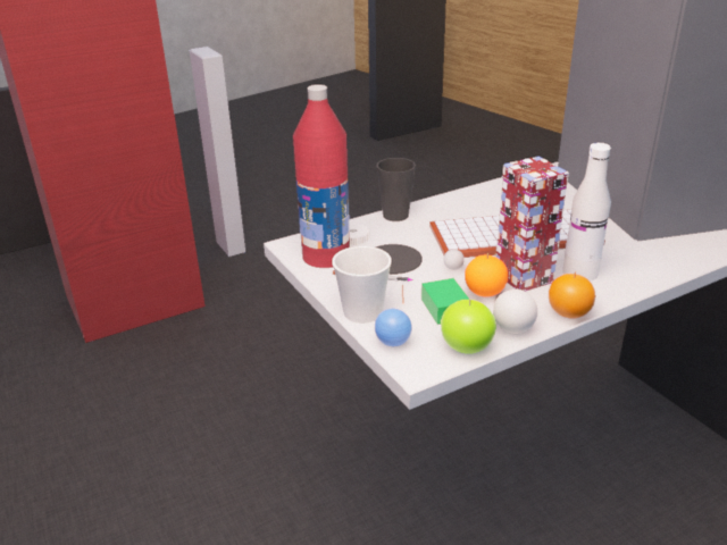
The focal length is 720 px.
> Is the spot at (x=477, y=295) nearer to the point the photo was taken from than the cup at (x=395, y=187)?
Yep
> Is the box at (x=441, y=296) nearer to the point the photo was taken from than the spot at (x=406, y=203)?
Yep
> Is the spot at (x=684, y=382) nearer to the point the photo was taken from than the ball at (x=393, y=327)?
Nope
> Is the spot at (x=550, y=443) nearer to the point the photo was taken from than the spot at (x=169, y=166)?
Yep
